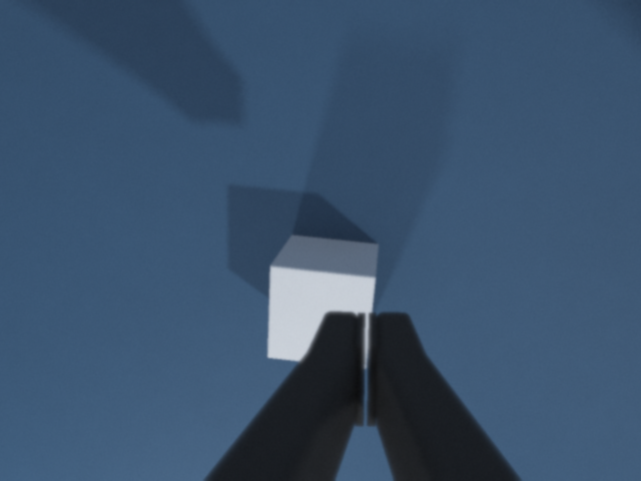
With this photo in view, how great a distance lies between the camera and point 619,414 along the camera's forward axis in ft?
0.71

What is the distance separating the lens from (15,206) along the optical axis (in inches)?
9.07

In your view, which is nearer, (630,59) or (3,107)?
(630,59)

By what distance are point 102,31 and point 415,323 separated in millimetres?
186

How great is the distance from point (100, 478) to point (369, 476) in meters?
0.16

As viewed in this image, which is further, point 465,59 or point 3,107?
point 3,107

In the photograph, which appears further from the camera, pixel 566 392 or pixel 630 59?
pixel 566 392

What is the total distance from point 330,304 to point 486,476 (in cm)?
12.0

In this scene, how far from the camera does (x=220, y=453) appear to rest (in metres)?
0.26

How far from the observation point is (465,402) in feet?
0.75

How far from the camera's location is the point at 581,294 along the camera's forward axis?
7.95 inches

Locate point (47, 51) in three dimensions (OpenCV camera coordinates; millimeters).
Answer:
(-115, -80, 205)

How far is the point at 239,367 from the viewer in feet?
0.79

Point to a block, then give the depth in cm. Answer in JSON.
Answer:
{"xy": [316, 290], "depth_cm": 17.7}

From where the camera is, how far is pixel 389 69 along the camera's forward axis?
0.19 m

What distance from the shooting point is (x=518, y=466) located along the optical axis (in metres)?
0.23

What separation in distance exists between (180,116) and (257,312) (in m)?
0.10

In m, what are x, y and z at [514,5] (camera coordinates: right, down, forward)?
(0.075, -0.091, 0.171)
